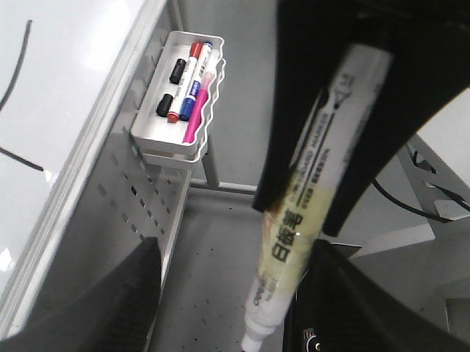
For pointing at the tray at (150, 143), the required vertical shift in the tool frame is down.
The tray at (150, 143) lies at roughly 464 mm from the camera.
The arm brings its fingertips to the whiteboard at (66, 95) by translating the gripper 129 mm to the left, 20 mm up and 190 mm forward.
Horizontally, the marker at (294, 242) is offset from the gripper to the right.
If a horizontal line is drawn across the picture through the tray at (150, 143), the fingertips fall below it.
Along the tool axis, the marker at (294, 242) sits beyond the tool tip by 15 mm.
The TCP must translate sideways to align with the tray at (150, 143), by 104 mm to the left.
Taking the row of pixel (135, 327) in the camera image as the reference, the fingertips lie above it.
